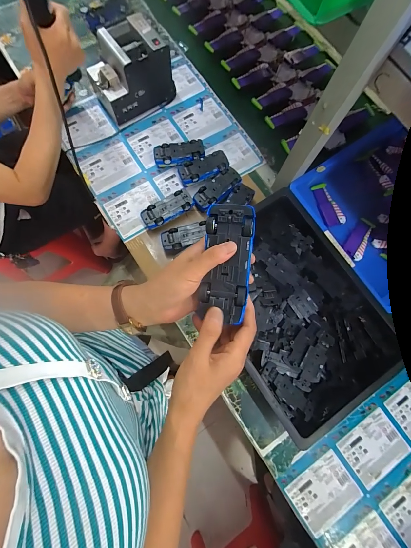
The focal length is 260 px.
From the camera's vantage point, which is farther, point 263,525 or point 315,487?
point 263,525

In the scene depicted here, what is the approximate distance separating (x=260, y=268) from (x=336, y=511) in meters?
0.536

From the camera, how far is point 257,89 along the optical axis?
0.755m

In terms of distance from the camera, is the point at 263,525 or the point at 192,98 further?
the point at 263,525

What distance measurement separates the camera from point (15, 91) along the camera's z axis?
66.4 cm

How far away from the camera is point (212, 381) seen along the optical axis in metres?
0.255

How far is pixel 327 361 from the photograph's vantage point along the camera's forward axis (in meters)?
0.544

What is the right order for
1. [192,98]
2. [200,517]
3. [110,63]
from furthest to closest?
[200,517], [192,98], [110,63]

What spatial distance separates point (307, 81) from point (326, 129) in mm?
472

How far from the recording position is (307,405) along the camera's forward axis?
51.5 cm

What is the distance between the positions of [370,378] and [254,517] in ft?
3.078

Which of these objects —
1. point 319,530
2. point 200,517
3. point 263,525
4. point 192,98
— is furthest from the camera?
point 200,517

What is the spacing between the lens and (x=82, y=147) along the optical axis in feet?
2.250

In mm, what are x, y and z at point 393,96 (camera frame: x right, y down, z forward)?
(295, -278, 405)

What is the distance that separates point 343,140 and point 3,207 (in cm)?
97.9

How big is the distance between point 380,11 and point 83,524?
561 millimetres

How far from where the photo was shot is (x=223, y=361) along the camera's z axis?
262mm

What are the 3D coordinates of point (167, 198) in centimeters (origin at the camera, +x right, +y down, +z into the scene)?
(-9.2, -18.5, 63.4)

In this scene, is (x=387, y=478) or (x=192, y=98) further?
(x=192, y=98)

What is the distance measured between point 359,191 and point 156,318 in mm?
701

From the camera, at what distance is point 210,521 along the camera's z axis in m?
1.113

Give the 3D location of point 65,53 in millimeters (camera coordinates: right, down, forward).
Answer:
(-269, -421, 494)

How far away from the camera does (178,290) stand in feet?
0.886
